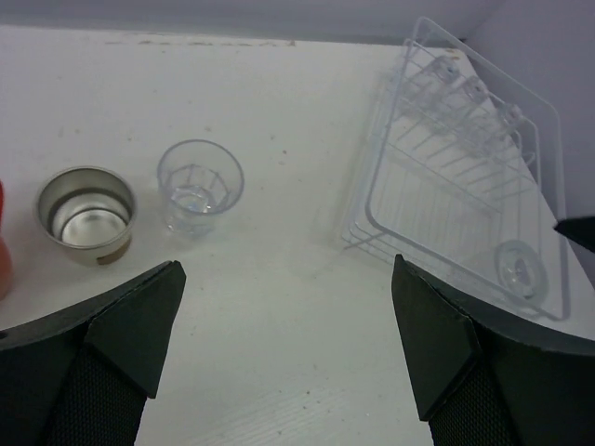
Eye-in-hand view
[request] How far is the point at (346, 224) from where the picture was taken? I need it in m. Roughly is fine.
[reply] 0.51 metres
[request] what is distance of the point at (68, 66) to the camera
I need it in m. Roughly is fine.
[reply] 0.43 metres
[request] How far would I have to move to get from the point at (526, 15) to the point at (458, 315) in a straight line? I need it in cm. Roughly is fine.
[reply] 90 centimetres
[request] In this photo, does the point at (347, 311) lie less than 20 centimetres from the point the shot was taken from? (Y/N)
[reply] N
